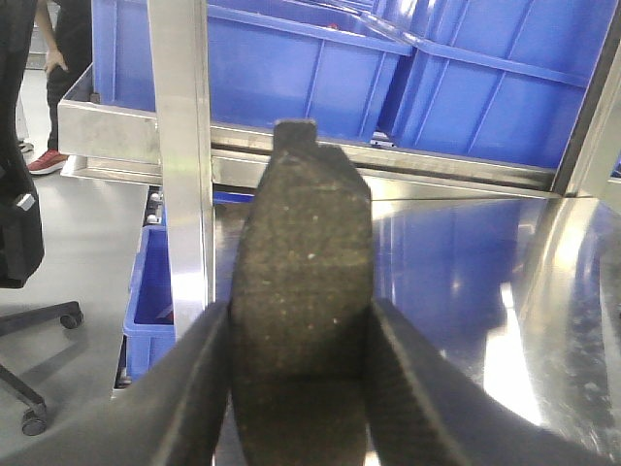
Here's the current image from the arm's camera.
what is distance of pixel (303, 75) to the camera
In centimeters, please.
Roughly 74.5 centimeters
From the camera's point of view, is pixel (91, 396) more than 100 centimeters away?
Yes
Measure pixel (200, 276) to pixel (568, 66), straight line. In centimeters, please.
Roughly 66.9 centimeters
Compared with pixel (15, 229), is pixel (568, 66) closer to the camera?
Yes
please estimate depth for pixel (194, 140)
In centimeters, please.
Roughly 61.2 centimeters
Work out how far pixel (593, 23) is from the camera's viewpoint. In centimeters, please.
Roughly 74.5 centimeters
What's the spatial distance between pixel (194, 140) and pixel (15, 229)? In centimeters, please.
Roughly 68.7 centimeters
